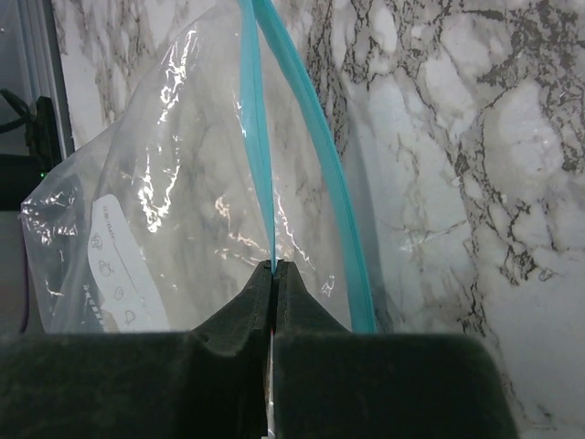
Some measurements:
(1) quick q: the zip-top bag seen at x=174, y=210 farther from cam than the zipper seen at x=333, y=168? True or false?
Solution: True.
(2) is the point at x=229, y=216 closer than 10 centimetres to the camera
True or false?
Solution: False.
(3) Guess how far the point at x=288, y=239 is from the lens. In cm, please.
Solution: Roughly 19.2 centimetres.
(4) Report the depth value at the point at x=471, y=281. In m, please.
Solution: Close to 0.136 metres.
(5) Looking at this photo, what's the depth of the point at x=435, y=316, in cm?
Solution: It's roughly 14.5 centimetres from the lens.
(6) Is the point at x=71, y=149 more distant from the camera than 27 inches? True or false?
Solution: False.
